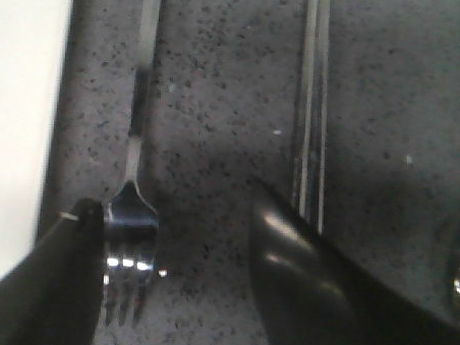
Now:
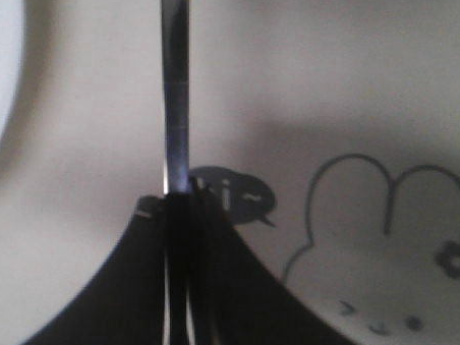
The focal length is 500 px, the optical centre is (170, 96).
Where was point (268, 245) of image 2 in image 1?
out of view
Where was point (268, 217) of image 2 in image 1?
out of view
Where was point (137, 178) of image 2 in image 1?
out of view
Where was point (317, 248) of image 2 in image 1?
out of view
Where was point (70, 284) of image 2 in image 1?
out of view
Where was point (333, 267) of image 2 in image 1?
out of view
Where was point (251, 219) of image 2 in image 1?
out of view
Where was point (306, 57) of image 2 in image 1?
out of view
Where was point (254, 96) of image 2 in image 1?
out of view
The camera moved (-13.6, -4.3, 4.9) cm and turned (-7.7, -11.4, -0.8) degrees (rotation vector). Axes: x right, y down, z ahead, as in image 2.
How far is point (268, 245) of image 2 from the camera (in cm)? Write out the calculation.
Same point in image 1: out of view, so can't triangulate
Depth ≈ 16.5 cm
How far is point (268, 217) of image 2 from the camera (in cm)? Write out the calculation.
Same point in image 1: out of view, so can't triangulate
Depth ≈ 16.4 cm
